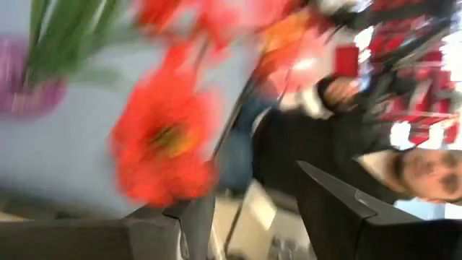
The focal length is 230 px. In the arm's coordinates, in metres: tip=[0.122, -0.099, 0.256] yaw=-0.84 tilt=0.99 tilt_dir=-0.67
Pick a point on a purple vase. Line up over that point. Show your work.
Purple vase: at (23, 103)
Spot straight below the gripper: (42, 123)
Offset right in the picture ≈ -0.013 m
Offset up in the picture ≈ 0.023 m
Picture right, in the arm's axes = (cos(yaw), sin(yaw)) = (cos(-0.84), sin(-0.84)) = (0.667, -0.745)
Picture up, in the arm's axes = (-sin(yaw), cos(yaw)) = (0.745, 0.667)
Move = offset right × picture right + offset up × picture up = -0.013 × (0.667, -0.745) + 0.023 × (0.745, 0.667) = (0.008, 0.025) m
Target = tip + move = (0.122, -0.099) + (0.008, 0.025) = (0.130, -0.074) m
Distance to move = √(0.008² + 0.025²) = 0.026 m
Lined up to begin with (within 0.02 m)? 0.026 ≥ 0.02, so no
